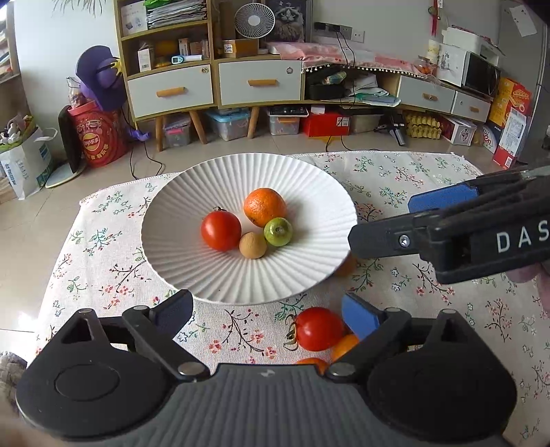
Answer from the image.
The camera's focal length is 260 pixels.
Taking point (270, 284) as the reference, how far behind it is point (183, 164) in depth (centimetres)? Just the number.
81.4
How far is point (290, 283) from where the picture was taken (centimetres)? Just the number.
19.0
Point (141, 275) — depth (centimetres)? Just the number.
23.7
